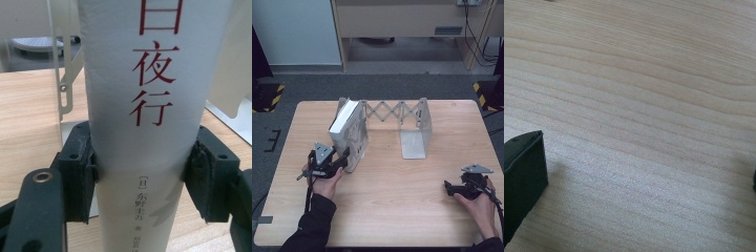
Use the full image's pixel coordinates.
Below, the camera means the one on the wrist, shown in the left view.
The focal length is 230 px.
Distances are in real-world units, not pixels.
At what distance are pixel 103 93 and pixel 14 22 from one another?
143.0 centimetres

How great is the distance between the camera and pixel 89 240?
0.591ft

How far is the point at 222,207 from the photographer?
77mm

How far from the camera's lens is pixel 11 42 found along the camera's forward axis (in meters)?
1.719

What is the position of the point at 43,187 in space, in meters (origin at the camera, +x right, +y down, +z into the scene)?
(-0.024, 0.018, 0.065)

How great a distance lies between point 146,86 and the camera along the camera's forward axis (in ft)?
0.203

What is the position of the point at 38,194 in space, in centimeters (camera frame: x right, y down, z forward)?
(-2.5, 1.9, 6.2)

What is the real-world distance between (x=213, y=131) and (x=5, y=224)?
0.939 ft

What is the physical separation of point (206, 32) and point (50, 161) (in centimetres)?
21.5

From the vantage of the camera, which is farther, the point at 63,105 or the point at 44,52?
the point at 44,52

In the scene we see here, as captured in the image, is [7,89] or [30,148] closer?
[30,148]

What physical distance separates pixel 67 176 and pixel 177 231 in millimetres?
153

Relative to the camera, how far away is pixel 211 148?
80 millimetres

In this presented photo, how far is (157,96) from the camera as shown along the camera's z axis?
0.064 m

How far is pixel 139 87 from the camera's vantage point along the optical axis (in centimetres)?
6.2

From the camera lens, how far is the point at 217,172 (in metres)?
0.074

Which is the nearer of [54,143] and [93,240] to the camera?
[93,240]
